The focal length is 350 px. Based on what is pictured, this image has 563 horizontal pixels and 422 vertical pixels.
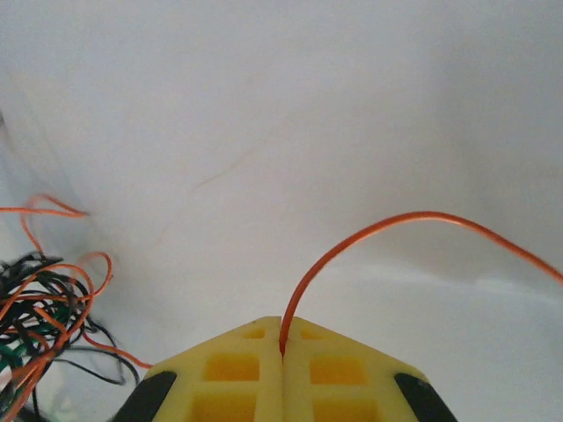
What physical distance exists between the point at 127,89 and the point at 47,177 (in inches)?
3.75

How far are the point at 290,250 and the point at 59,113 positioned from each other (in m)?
0.139

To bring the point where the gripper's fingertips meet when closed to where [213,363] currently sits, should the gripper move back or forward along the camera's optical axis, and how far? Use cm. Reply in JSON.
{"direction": "back", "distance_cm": 2.4}

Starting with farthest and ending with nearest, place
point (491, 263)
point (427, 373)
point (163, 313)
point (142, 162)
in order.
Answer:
point (163, 313)
point (142, 162)
point (427, 373)
point (491, 263)

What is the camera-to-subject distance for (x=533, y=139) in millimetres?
82

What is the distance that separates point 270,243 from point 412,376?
76 mm

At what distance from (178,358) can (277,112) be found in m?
0.078

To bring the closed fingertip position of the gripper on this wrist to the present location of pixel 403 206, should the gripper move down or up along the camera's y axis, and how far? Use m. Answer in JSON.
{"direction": "up", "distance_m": 0.035}

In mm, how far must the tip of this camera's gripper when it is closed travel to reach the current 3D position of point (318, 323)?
42

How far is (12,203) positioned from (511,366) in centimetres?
28.6

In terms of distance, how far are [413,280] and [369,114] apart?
53mm

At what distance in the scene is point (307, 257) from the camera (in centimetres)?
12.5

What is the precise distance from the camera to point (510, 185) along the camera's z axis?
0.286ft

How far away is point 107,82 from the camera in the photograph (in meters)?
0.148

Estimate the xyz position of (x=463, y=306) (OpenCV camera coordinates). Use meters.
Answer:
(0.055, 0.029, 0.103)

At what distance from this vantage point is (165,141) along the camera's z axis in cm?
14.2

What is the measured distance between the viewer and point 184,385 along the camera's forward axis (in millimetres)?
60

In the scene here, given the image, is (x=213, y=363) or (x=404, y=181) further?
(x=404, y=181)

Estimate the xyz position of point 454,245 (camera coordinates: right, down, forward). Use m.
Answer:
(0.050, 0.010, 0.099)

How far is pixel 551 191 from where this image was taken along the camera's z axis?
0.083 meters

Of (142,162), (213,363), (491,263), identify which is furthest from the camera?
(142,162)

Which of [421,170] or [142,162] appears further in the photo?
[142,162]

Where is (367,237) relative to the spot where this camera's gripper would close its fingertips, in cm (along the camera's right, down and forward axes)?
(2.7, -2.5, 1.7)

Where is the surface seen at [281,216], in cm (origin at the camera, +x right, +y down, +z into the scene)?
(0.1, 0.2, 12.5)

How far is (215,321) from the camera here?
0.537ft

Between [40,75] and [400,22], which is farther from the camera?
[40,75]

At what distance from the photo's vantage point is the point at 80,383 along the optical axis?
10.86 inches
